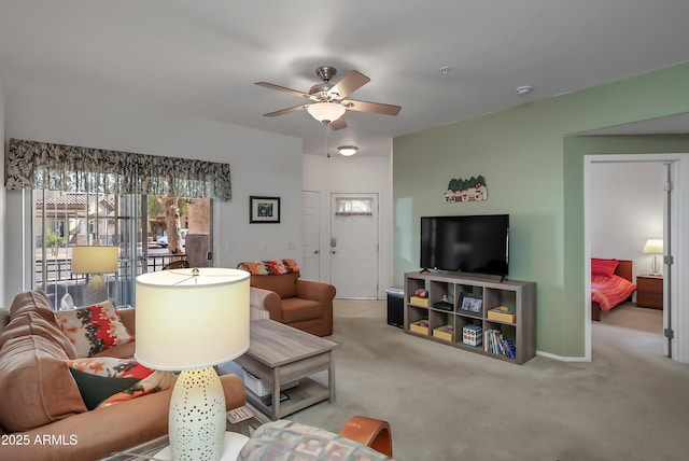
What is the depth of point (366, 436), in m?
1.27
